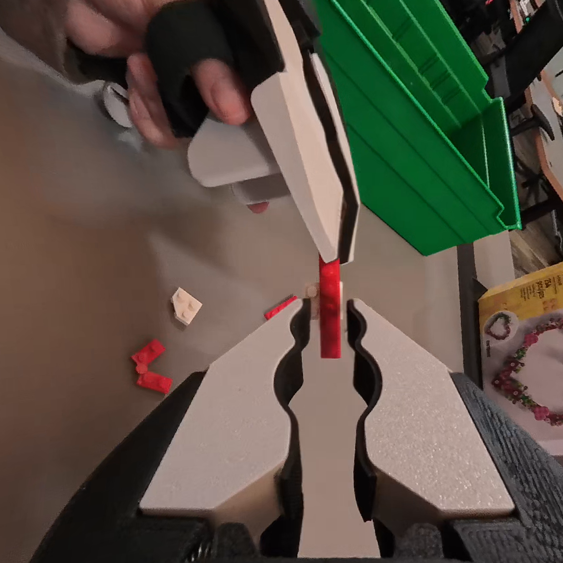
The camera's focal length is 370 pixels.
Depth check: is pixel (x=499, y=79) in front of pixel (x=446, y=291) from the camera's point of view?
A: No B: Yes
Answer:
A: No
Nearer to camera: pixel (x=206, y=311), or pixel (x=543, y=29)?
A: pixel (x=543, y=29) B: pixel (x=206, y=311)
Answer:
B: pixel (x=206, y=311)
Is pixel (x=473, y=107) nearer the camera than pixel (x=141, y=514), or is it the reverse?
A: pixel (x=473, y=107) B: pixel (x=141, y=514)
Answer:
B: pixel (x=141, y=514)
Between pixel (x=473, y=107) and pixel (x=543, y=29), how far is it?
A: 4.37m B: 2.05m
Answer:
B: 2.05m
